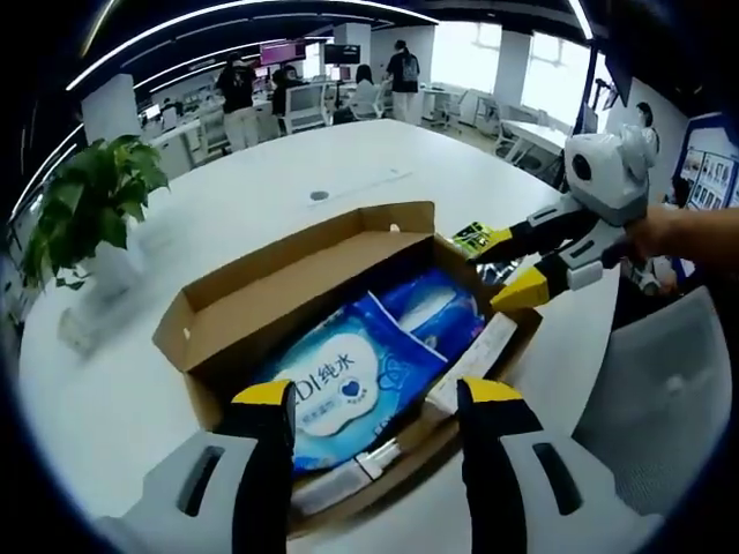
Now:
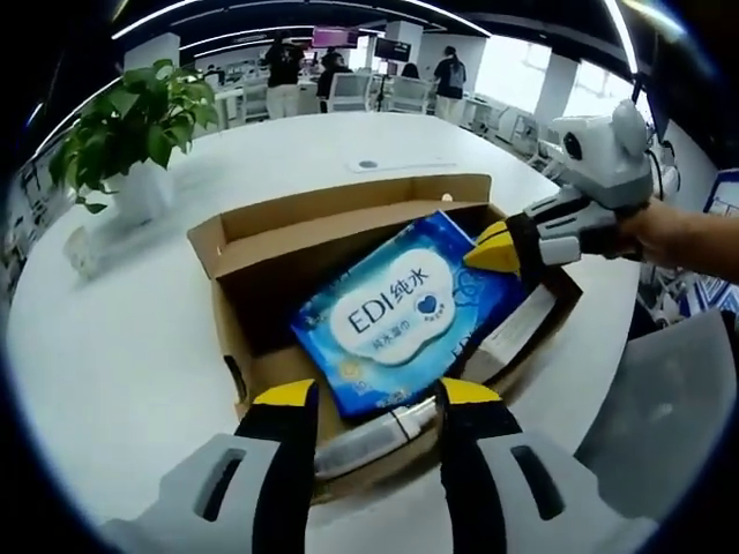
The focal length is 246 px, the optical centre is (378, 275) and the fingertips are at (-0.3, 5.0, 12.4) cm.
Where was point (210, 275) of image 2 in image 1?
[180, 369]
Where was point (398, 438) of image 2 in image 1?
[364, 479]
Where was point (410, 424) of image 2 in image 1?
[372, 467]
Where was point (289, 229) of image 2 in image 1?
[249, 290]
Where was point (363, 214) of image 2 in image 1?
[312, 264]
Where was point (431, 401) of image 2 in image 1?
[389, 444]
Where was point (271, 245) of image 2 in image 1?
[231, 320]
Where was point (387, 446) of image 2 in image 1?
[356, 485]
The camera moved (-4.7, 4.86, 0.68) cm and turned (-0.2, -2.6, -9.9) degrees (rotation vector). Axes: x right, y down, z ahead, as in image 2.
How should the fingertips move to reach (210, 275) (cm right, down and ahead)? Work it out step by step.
Match in image 1: (180, 369)
Lens distortion: too large to triangulate
Depth ≈ 14.4 cm
Right of the camera ≈ -11.9 cm
Down from the camera ≈ 0.0 cm
From the fingertips = (right, down, depth) - fingertips = (-11.9, 0.0, 14.4) - (-0.3, 5.0, 12.4) = (-11.6, -5.0, 2.0) cm
Would closing now pinch that exact spot? no
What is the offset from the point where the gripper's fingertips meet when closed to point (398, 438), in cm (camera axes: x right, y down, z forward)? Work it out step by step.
Match in image 1: (364, 479)
Lens distortion: too large to triangulate
Depth ≈ 14.6 cm
Right of the camera ≈ 1.4 cm
Down from the camera ≈ 11.5 cm
From the fingertips = (right, down, depth) - fingertips = (1.4, 11.5, 14.6) - (-0.3, 5.0, 12.4) = (1.7, 6.5, 2.2) cm
Would closing now pinch that exact spot? no
